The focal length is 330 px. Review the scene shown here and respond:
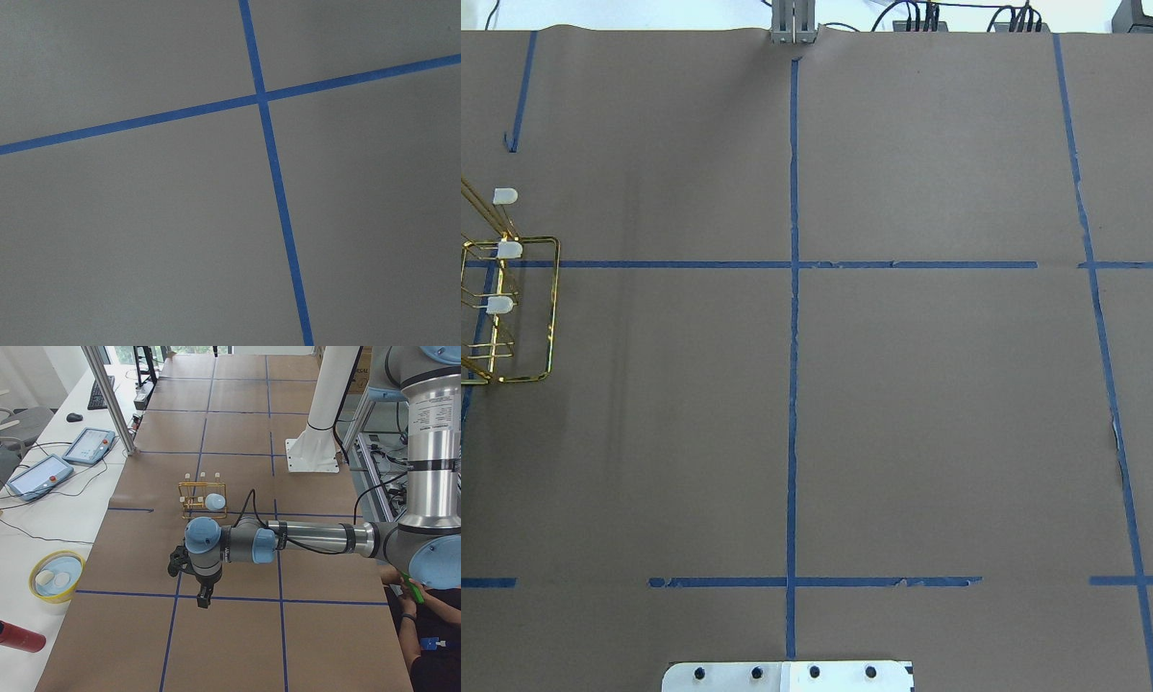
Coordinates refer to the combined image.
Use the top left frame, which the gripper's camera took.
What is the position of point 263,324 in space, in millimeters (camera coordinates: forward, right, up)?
(359, 35, -161)

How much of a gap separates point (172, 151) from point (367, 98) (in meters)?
0.21

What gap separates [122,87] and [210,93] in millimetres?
95

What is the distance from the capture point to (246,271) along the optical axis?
359 millimetres

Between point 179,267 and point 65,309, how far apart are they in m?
0.14

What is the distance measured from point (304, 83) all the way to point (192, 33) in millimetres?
131

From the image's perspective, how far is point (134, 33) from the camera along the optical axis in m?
0.36

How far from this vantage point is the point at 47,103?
14.33 inches

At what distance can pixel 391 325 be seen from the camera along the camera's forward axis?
0.35 m

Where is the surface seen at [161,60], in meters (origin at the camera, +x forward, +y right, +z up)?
(0.359, -0.074, 0.122)

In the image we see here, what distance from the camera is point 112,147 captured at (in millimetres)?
362

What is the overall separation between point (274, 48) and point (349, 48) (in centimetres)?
7.9

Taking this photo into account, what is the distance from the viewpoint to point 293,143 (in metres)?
0.35

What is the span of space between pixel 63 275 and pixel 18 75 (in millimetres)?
225

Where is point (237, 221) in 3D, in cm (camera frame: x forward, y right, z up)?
(35.8, 0.8, -5.1)

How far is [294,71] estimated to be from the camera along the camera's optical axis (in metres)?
0.35

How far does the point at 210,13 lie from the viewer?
0.36 meters

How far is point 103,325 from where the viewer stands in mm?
367
